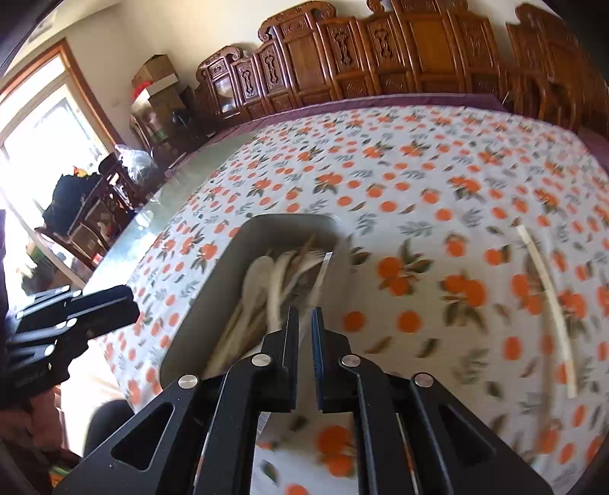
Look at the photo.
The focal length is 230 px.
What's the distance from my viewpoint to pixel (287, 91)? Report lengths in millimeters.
1190 millimeters

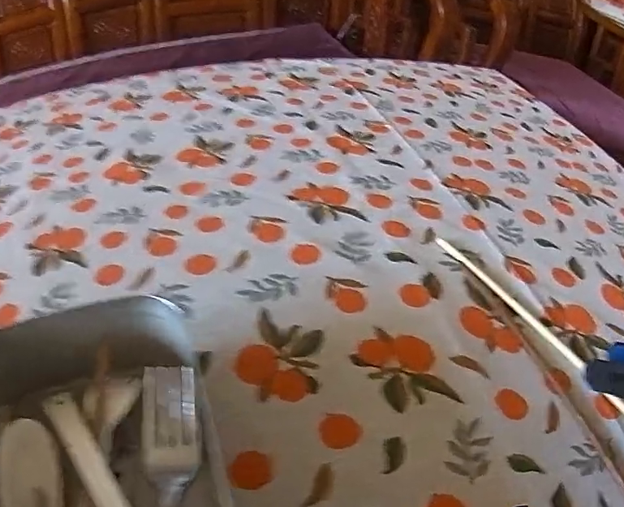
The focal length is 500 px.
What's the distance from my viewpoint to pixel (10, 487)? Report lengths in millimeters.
180 millimeters

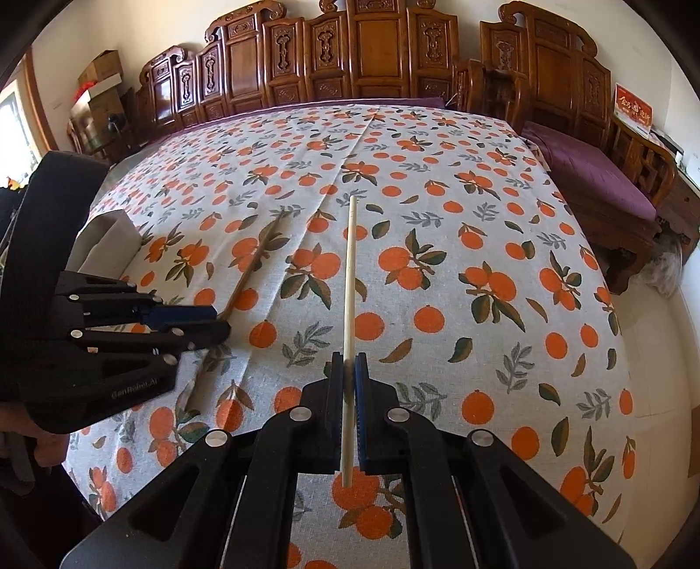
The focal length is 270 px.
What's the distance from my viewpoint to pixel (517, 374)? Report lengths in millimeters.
144 millimeters

